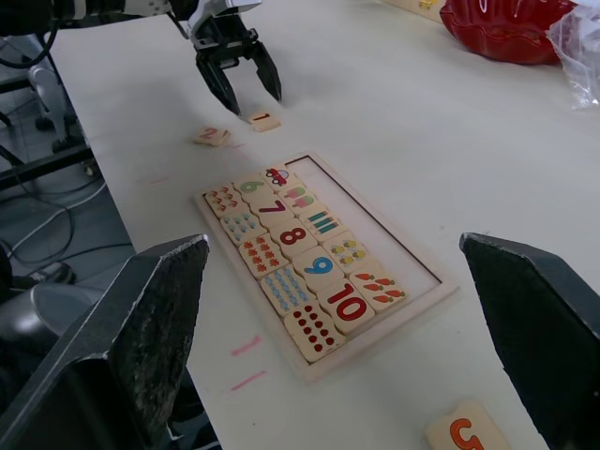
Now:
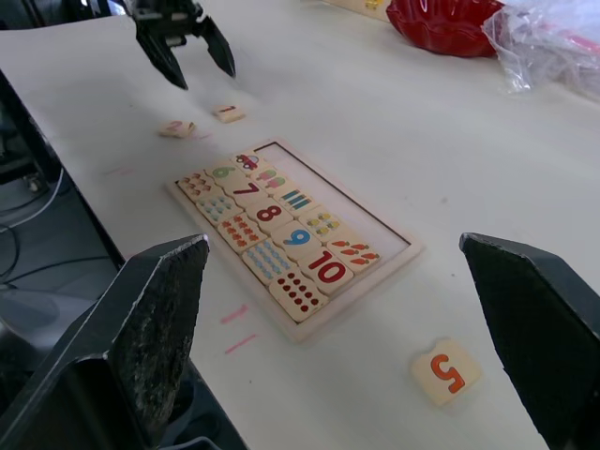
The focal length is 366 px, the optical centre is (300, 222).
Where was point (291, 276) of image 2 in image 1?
[308, 309]
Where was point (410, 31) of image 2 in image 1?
[464, 35]
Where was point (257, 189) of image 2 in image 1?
[283, 208]
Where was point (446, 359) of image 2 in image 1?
[468, 425]
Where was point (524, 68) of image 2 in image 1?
[593, 81]
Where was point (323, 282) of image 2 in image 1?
[342, 319]
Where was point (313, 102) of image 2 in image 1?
[353, 113]
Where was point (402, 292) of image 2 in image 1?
[426, 339]
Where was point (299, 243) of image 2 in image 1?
[321, 272]
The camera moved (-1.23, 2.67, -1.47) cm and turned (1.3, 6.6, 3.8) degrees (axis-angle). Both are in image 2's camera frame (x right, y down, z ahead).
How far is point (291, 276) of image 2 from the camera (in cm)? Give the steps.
In image 1: (308, 309)
Lens distortion: small
With the camera's turn undone = (308, 309) rotated by (-1.3, -6.6, -3.8) degrees = (272, 319)
Parallax in y = 319 - 276 = 43 px
Pixels from centre = 319 - 222 = 97 px
Depth = (focal length · move down - pixels from centre · move ahead) / parallax = (366 · 2.67 - 97 · (-1.47)) / 43 = (977.22 - (-142.59)) / 43 = 1119.81 / 43 = 26.0 cm
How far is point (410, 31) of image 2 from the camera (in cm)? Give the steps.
In image 1: (464, 35)
Lens distortion: small
With the camera's turn undone = (464, 35) rotated by (-1.3, -6.6, -3.8) degrees = (403, 44)
Parallax in y = 44 - 31 = 13 px
Pixels from centre = 44 - 222 = -178 px
Depth = (focal length · move down - pixels from centre · move ahead) / parallax = (366 · 2.67 - (-178) · (-1.47)) / 13 = (977.22 - 261.66) / 13 = 715.56 / 13 = 55.0 cm
